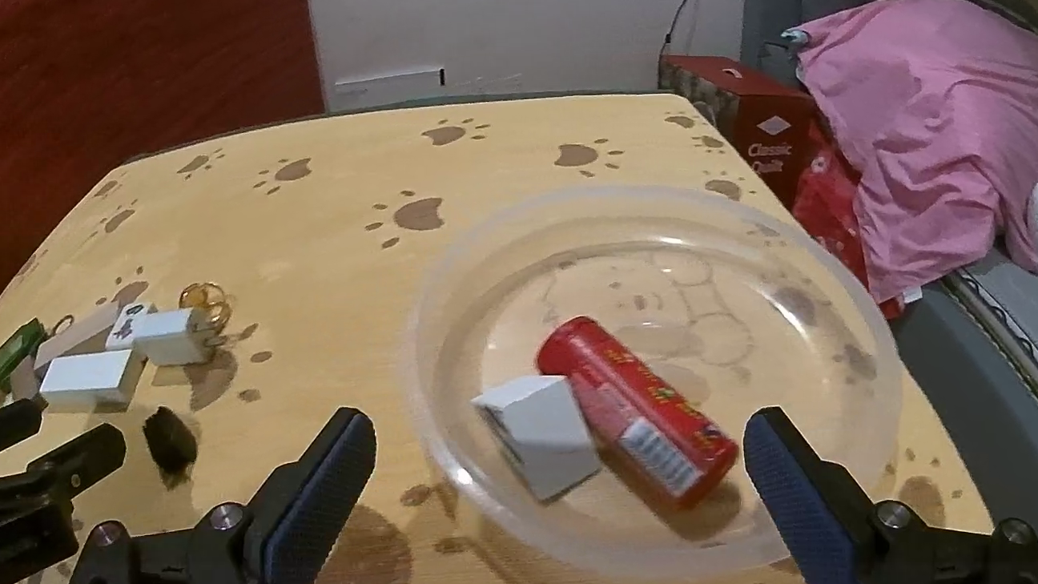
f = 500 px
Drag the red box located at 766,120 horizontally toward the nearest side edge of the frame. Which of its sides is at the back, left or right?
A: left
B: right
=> A: left
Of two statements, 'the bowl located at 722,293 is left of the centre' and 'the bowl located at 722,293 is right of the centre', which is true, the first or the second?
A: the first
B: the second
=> B: the second
